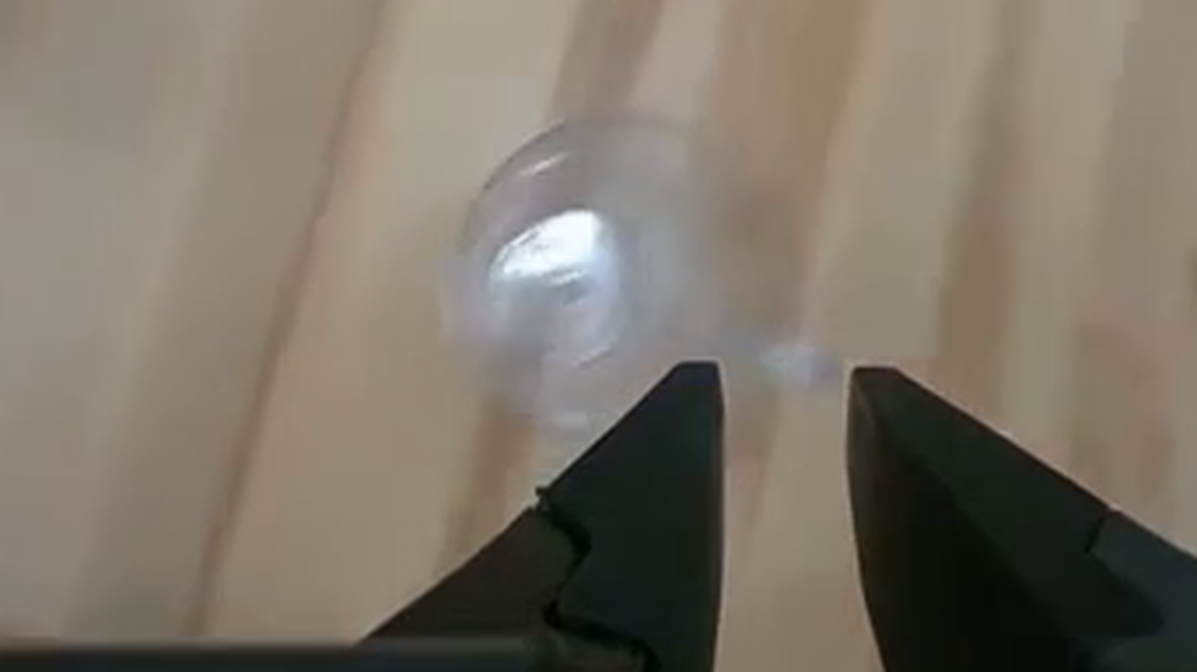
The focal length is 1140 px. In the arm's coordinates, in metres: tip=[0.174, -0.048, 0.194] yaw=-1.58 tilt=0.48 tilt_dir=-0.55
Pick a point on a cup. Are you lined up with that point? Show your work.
Cup: at (575, 278)
Where the gripper would land: (525, 332)
Gap right in the image ≈ 0.014 m
Gap up in the image ≈ 0.015 m
Image right, in the arm's axes = (cos(yaw), sin(yaw)) = (cos(-1.58), sin(-1.58)) = (-0.009, -1.000)
Image up, in the arm's axes = (-sin(yaw), cos(yaw)) = (1.000, -0.009)
Move = gap right * image right + gap up * image up = 0.014 * (-0.009, -1.000) + 0.015 * (1.000, -0.009) = (0.015, -0.014) m
Target = tip + move = (0.174, -0.048) + (0.015, -0.014) = (0.189, -0.062) m
Distance to move = sqrt(0.015^2 + (-0.014)^2) = 0.021 m
Lined up (within 0.02 m)? 0.021 >= 0.02, so no
